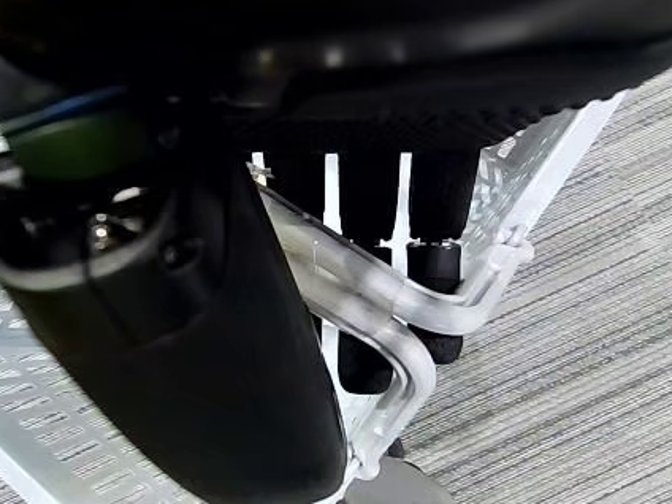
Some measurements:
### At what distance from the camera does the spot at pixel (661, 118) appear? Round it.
68 cm.

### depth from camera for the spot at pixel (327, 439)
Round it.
8 cm.

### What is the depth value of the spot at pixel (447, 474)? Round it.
57 cm.

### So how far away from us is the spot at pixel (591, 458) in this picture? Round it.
57 cm.

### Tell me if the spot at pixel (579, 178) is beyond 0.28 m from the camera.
Yes.

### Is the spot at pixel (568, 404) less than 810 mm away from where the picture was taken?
Yes.

